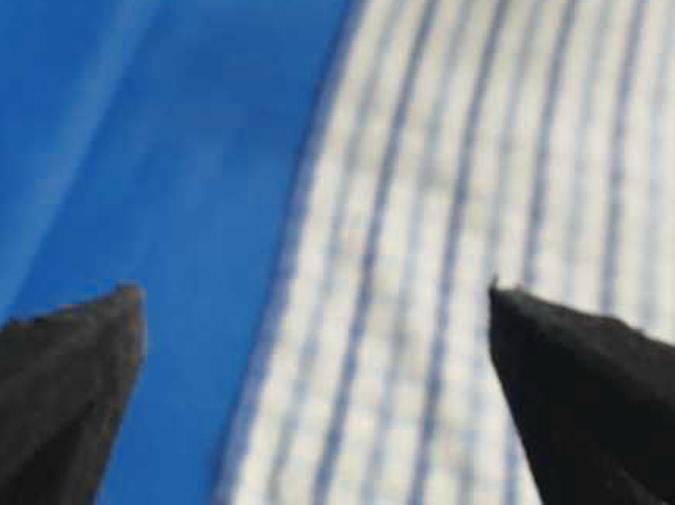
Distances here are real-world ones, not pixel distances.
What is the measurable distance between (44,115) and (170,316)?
3.68 inches

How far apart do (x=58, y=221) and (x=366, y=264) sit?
10.3cm

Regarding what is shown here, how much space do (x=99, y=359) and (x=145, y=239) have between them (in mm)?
205

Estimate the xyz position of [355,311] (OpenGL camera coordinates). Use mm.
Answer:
(6, -19, -321)

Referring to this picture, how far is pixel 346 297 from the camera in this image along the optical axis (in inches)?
12.74

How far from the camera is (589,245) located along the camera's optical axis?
1.131 feet

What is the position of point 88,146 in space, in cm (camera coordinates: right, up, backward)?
(-8.7, 3.7, -34.6)

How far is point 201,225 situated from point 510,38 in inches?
5.80

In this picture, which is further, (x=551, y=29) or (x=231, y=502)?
(x=551, y=29)

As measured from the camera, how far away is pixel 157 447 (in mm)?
291

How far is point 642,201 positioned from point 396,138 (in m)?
0.089

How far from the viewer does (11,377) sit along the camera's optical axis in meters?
0.097

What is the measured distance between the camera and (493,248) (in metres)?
0.340

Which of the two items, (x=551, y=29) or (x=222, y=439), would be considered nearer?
(x=222, y=439)

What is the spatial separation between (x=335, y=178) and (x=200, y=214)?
4.9 cm

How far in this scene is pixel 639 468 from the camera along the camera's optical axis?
10.0cm

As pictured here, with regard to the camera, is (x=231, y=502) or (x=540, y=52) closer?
(x=231, y=502)

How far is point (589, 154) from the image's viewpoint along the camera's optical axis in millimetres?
366

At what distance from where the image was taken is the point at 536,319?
0.443ft

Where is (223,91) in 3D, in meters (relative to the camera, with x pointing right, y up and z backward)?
(-0.042, 0.059, -0.366)

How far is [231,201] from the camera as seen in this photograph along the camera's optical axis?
0.340 meters
